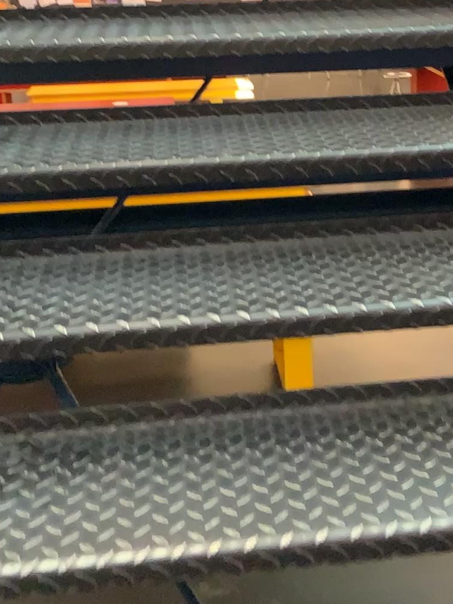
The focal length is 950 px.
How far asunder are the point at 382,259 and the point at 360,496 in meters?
0.45

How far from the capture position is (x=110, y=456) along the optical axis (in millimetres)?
1406

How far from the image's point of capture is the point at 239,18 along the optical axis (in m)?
2.01

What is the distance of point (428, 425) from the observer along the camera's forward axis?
142 cm

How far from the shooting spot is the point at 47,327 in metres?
1.46

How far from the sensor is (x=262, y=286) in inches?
59.9

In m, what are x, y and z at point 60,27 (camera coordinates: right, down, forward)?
(-0.35, -0.57, 1.97)

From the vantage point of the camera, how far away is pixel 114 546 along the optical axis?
121 cm

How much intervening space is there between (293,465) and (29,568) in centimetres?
37

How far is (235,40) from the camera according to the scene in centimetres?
199

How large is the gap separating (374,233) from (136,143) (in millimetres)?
456

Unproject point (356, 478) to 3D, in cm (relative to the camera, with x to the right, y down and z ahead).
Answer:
(18, 24, 131)

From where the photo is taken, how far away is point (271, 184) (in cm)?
178

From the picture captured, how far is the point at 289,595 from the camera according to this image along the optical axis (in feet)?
6.58

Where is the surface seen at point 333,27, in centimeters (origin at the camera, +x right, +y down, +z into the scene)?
(23, -59, 198)
